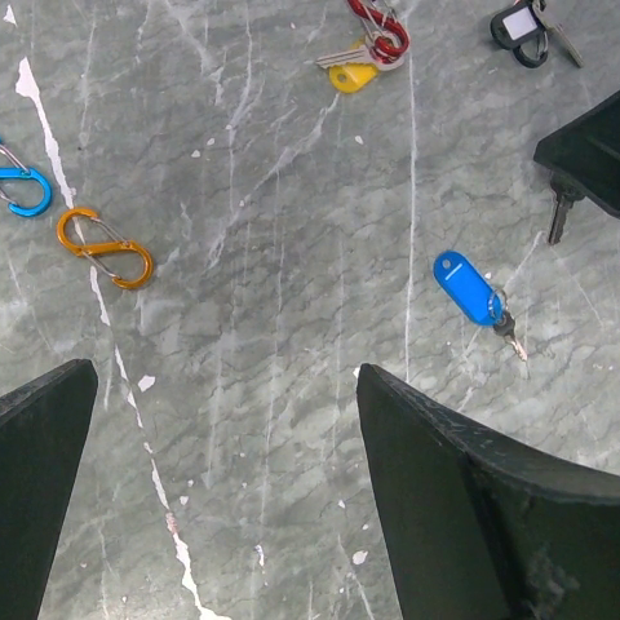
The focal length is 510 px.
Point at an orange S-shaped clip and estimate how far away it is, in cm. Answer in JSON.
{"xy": [119, 244], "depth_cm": 25.0}
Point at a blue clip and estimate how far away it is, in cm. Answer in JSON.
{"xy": [21, 173], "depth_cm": 24.5}
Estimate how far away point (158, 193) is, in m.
0.261
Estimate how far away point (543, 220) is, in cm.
30.3
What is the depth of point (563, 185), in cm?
30.2
